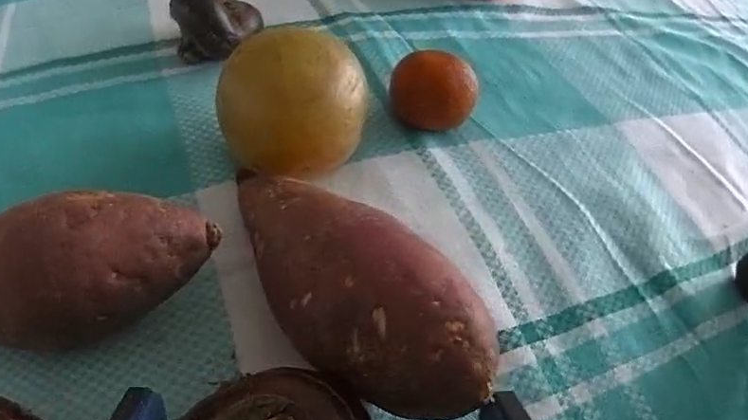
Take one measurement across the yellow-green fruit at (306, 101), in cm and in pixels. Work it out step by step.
True size ≈ 4.5 cm
Opposite edges: (216, 101), (368, 101)
Size in the image = 368 - 216 = 152 px
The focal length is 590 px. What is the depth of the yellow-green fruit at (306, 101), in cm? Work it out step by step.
Depth = focal length · true size / size in the image = 590 · 4.5 / 152 = 17.5 cm
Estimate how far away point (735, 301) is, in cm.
16.8
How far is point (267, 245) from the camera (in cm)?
14.4
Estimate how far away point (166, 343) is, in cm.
15.0
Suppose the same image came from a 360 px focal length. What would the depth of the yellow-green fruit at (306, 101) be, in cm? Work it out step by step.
Depth = focal length · true size / size in the image = 360 · 4.5 / 152 = 10.7 cm
